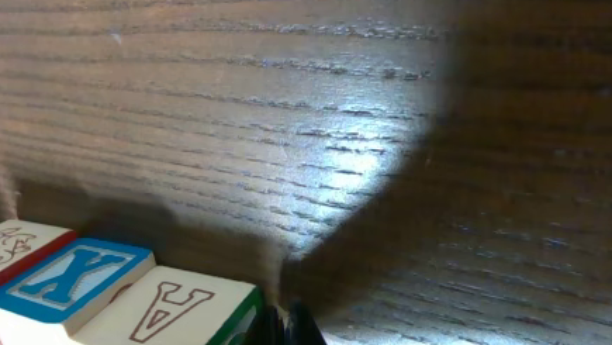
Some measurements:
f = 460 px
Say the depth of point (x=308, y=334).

Roughly 77 mm.

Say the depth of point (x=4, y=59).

Roughly 110 mm.

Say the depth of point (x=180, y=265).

Roughly 111 mm.

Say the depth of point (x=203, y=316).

Roughly 92 mm.

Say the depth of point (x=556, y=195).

Roughly 68 mm.

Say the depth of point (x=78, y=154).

Roughly 112 mm.

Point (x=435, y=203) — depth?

I'd say 76 mm.

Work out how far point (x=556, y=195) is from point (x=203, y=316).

Estimated: 67 mm.

